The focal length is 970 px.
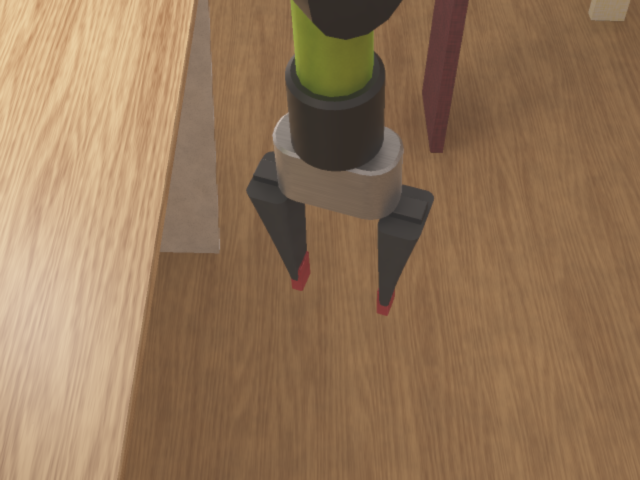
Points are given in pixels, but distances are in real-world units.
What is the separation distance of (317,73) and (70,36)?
39.82 inches

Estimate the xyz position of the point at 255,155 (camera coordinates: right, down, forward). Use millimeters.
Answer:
(-149, -196, 2239)

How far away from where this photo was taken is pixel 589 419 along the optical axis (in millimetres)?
1757

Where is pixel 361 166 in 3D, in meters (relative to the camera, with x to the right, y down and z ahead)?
(0.023, -0.041, 0.533)

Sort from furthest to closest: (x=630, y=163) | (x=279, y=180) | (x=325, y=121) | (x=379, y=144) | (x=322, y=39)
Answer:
(x=630, y=163), (x=279, y=180), (x=379, y=144), (x=325, y=121), (x=322, y=39)

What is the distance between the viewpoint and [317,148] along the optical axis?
1.693ft

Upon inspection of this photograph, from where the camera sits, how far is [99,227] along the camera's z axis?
3.700ft

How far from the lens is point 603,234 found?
2101mm

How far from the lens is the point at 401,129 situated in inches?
91.71

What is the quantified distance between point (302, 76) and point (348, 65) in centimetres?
2.8

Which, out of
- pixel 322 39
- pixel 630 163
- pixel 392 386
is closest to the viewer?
pixel 322 39

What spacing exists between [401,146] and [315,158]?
5.2cm

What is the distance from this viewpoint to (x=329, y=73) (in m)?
0.477

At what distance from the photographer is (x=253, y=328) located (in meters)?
1.875

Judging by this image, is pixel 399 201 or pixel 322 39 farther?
pixel 399 201

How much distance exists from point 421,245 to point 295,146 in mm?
1541

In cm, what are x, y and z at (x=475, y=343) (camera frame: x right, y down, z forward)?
(30.1, 20.0, 187.1)

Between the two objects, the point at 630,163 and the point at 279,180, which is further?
the point at 630,163

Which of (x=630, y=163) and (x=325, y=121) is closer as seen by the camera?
(x=325, y=121)

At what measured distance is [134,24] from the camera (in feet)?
4.689

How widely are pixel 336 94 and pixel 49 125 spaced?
85.0cm

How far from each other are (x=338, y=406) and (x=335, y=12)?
1.385 m

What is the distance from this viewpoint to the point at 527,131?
2344 millimetres
